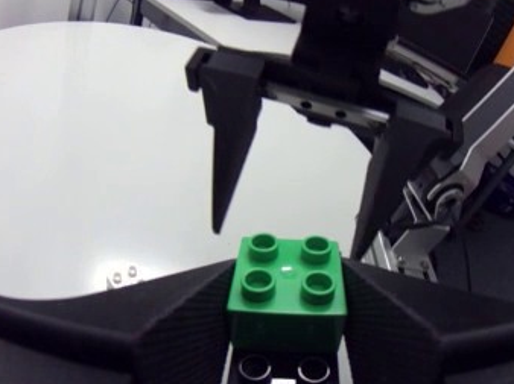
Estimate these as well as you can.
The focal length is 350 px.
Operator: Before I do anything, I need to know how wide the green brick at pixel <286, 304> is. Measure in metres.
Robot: 0.031 meters
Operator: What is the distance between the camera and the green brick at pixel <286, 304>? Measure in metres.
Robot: 0.085 meters
